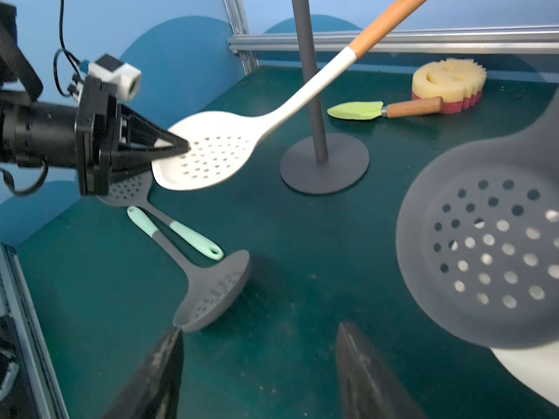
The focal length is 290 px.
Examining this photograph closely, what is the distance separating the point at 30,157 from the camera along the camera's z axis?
0.728ft

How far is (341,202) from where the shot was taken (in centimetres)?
41.6

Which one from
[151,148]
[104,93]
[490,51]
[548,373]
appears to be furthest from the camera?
[490,51]

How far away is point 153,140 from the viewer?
27.2 centimetres

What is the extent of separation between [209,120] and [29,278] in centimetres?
39.3

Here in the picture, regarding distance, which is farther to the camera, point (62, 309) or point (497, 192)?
point (62, 309)

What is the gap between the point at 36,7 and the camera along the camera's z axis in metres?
0.441

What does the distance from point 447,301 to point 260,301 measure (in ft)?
0.651

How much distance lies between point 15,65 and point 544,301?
35.8 cm

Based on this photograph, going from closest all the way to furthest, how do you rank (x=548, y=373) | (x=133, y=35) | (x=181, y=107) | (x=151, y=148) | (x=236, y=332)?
(x=548, y=373) → (x=151, y=148) → (x=236, y=332) → (x=133, y=35) → (x=181, y=107)

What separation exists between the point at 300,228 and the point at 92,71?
0.295 m

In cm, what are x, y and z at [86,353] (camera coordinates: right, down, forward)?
(-22.9, 15.7, 33.8)

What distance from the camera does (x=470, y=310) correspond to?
0.599ft

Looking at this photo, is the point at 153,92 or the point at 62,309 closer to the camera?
the point at 62,309

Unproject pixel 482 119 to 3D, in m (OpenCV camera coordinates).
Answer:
(0.309, -0.131, 0.470)

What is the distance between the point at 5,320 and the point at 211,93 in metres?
0.622

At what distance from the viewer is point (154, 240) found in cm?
43.8

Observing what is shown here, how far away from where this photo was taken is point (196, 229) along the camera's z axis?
438 millimetres

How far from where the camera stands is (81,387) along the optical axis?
0.313 meters

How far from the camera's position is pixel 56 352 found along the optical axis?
345mm

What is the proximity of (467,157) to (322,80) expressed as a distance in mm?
147

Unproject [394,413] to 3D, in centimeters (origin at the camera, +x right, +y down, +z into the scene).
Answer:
(2.4, 4.0, 6.9)

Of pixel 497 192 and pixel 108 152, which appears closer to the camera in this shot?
pixel 497 192
